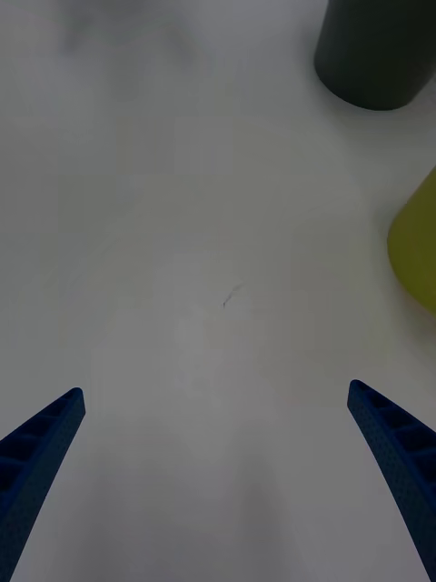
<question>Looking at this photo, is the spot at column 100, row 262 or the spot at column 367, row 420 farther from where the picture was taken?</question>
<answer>spot at column 100, row 262</answer>
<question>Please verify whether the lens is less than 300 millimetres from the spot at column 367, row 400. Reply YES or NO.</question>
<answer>YES.</answer>
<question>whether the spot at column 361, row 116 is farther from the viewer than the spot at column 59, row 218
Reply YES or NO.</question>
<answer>YES.</answer>
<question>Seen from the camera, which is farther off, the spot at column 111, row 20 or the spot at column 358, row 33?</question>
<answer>spot at column 111, row 20</answer>
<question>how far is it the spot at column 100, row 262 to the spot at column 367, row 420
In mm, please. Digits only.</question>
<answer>291</answer>
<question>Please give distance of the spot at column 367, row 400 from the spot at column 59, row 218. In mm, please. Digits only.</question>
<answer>342</answer>
